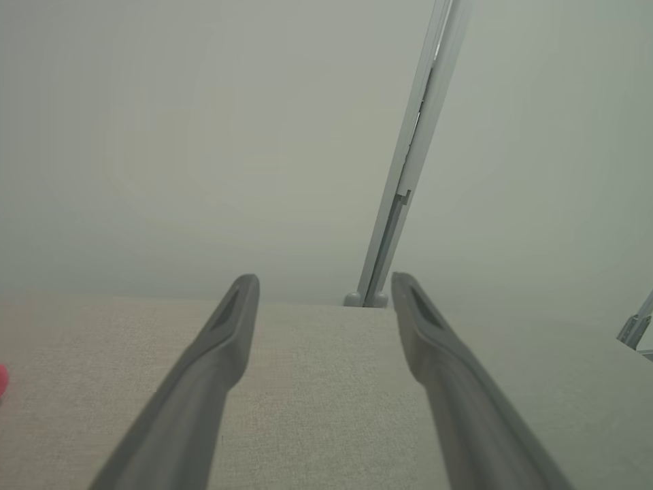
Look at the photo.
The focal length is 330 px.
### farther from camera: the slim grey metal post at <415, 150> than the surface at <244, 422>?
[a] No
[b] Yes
[b] Yes

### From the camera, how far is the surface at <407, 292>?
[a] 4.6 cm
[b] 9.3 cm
[b] 9.3 cm

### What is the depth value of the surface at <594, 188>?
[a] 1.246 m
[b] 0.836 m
[b] 0.836 m

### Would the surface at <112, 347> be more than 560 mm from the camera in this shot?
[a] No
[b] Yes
[a] No

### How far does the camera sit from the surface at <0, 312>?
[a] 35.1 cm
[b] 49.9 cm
[a] 35.1 cm

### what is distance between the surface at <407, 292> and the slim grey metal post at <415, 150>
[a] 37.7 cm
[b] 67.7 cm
[b] 67.7 cm

